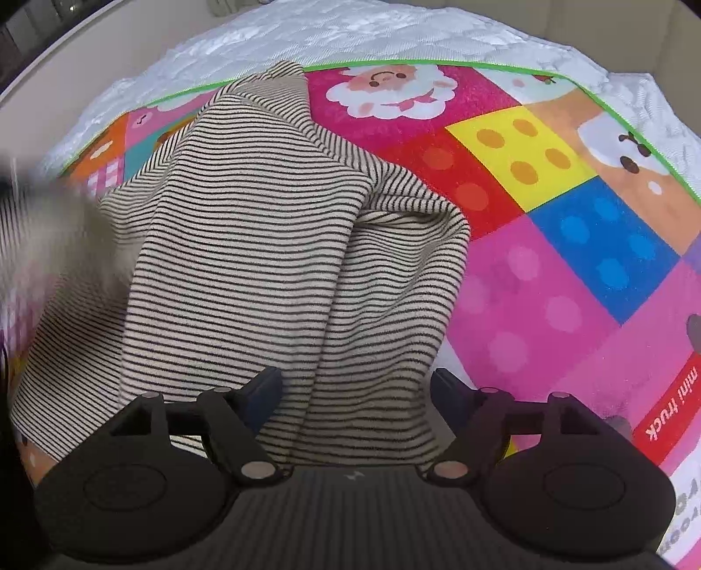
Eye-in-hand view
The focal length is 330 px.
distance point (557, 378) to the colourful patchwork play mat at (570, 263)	75 mm
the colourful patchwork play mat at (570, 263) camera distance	169 mm
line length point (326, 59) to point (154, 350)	371 mm
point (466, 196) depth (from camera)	199 mm
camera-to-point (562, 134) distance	216 mm
